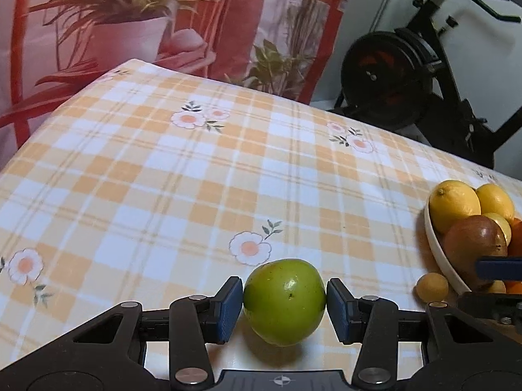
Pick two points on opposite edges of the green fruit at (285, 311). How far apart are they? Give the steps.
True size: about 4.4 cm
Endpoints: (280, 259), (289, 346)
Size in pixels = sqrt((289 - 280)^2 + (346 - 259)^2) = 87 px
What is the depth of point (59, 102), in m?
0.37
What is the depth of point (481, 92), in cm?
116.2
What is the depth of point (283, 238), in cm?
24.0
